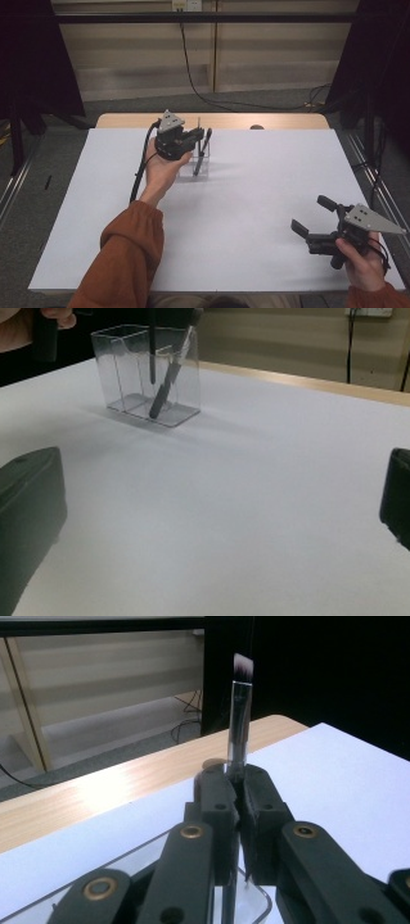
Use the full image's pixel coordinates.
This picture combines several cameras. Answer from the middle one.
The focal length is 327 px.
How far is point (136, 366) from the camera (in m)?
0.369
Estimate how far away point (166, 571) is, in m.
0.205
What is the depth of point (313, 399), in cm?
41.8
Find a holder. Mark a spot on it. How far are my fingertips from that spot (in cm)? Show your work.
Where the fingertips would meet: at (218, 455), depth ≈ 11.2 cm
Holder: at (118, 362), depth ≈ 38.6 cm
Forward = object depth − fingertip depth = 38.6 − 11.2 = 27.4 cm
Right of the fingertips ≈ -9.6 cm
Down from the fingertips ≈ -9.4 cm
Total distance = √(forward² + right² + down²) = √(27.4² + (-9.6)² + (-9.4)²) = 30.5 cm
